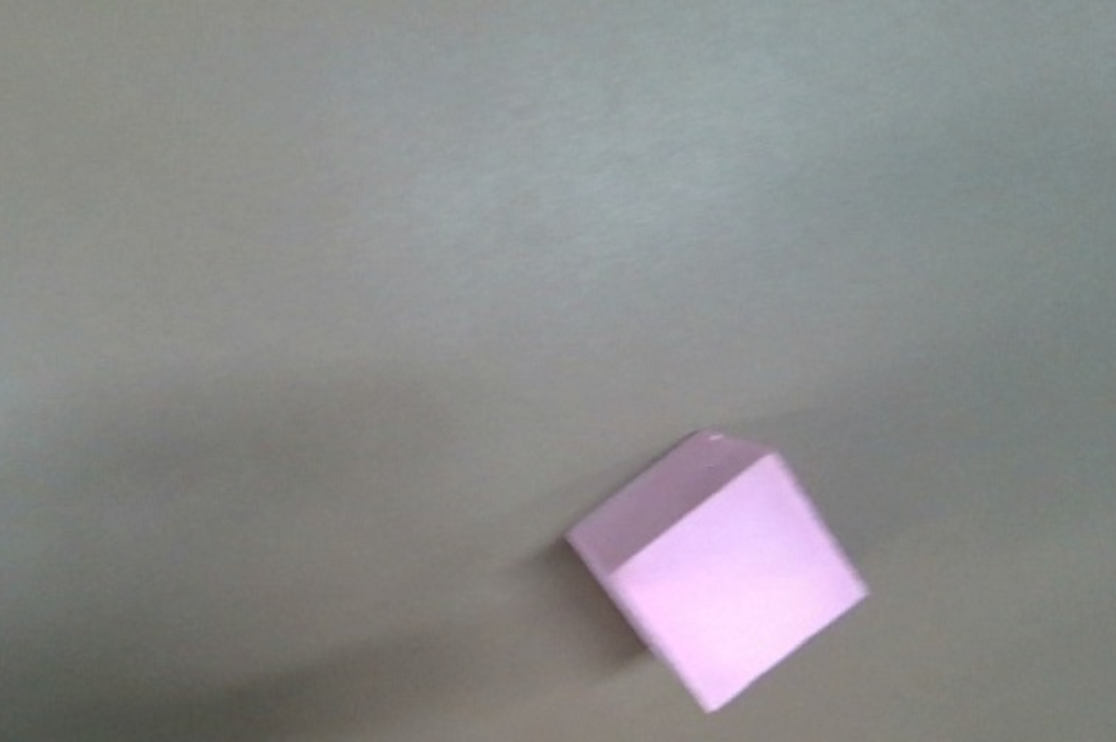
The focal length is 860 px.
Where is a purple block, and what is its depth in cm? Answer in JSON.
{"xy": [712, 549], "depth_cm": 26.7}
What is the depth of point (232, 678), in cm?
31.6
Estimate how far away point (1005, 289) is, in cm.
31.6
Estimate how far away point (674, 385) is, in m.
0.311
